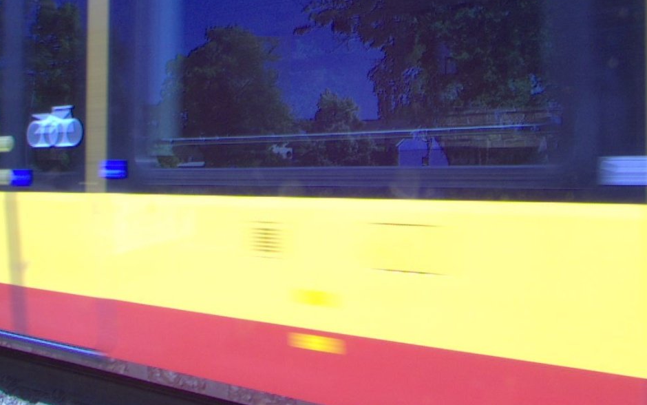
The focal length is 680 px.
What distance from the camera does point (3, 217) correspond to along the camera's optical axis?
3879mm

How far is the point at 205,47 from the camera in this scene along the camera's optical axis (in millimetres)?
6264

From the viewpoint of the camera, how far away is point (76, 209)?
3.50m

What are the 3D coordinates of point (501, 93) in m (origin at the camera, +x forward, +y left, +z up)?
(4.51, -1.22, 0.71)

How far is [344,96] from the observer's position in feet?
8.20

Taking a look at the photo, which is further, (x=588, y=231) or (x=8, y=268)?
(x=8, y=268)

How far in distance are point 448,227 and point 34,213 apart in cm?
243

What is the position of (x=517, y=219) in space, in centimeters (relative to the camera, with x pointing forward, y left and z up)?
(217, -63, -5)

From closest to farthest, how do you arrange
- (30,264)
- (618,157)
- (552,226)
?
1. (618,157)
2. (552,226)
3. (30,264)

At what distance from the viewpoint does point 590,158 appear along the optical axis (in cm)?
202

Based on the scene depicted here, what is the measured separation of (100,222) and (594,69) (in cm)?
241

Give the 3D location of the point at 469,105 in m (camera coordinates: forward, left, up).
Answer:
(2.25, -0.50, 0.31)

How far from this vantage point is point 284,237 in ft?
8.90

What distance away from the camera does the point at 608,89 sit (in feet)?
6.41

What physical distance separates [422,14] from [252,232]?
1.17 metres

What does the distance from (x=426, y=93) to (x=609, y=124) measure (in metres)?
0.61

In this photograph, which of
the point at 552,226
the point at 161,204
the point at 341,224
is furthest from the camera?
the point at 161,204

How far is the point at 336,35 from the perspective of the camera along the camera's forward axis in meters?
2.52

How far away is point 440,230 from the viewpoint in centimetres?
232

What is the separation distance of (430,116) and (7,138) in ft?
8.57

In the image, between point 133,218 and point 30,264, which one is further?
point 30,264

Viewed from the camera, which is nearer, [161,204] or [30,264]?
[161,204]

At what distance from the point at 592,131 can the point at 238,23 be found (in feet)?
14.8
